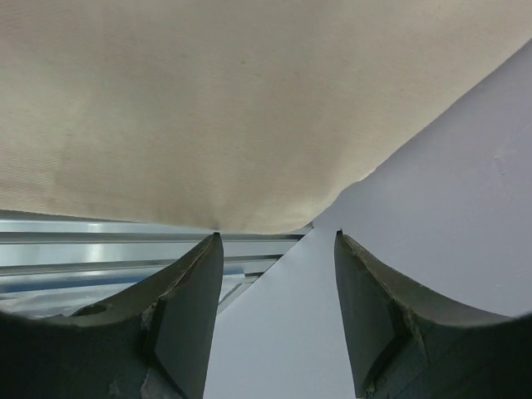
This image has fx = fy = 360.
Tell me which way, left or right, the TCP should go for the cloth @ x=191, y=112.
left
Along the gripper's pointing direction, how far is the fingertip plane from the cloth? Measure in millimeters. Number only.
29
